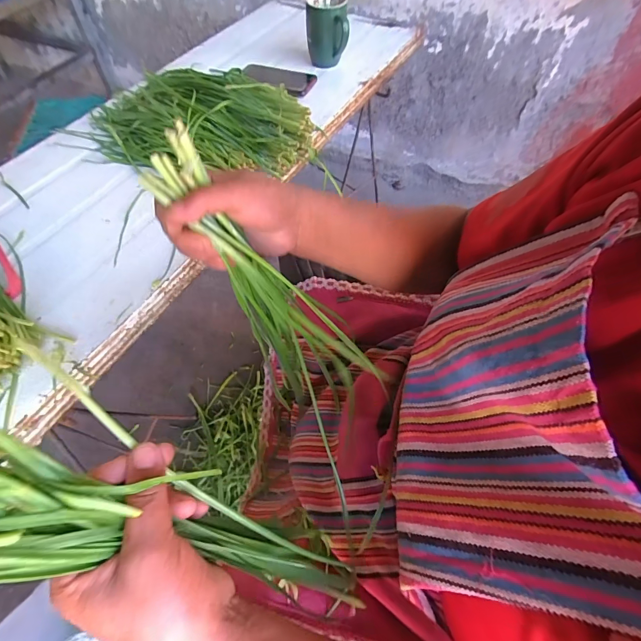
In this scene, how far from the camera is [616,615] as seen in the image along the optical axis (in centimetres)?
13.3

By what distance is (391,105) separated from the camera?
1146 millimetres

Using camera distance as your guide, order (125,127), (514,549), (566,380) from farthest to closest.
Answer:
(125,127), (514,549), (566,380)

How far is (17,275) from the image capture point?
1.522 feet

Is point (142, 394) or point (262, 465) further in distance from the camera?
point (142, 394)

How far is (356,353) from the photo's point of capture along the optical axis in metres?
0.309

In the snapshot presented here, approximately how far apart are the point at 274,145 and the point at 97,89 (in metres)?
1.900

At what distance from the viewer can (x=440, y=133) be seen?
113.6 cm

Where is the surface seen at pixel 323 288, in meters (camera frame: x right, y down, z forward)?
(0.003, -0.046, 0.512)

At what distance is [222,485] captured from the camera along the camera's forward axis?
2.419ft

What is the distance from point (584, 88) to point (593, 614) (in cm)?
117.7

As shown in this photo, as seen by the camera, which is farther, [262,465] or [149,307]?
[262,465]

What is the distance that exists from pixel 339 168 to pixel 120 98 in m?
0.834

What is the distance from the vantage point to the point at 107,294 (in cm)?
45.4

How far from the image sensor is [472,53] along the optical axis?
0.957 meters

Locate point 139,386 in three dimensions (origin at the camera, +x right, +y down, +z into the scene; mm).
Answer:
(-471, 171, 881)

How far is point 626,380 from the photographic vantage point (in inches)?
6.72

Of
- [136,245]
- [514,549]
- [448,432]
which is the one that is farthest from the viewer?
[136,245]

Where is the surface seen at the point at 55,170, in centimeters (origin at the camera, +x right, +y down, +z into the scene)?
(-46.6, -26.3, 59.8)

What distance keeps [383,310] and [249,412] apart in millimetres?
513

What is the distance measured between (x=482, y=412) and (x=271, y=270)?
18.6 cm

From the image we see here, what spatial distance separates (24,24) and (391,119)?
68.32 inches

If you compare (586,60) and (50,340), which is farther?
(586,60)
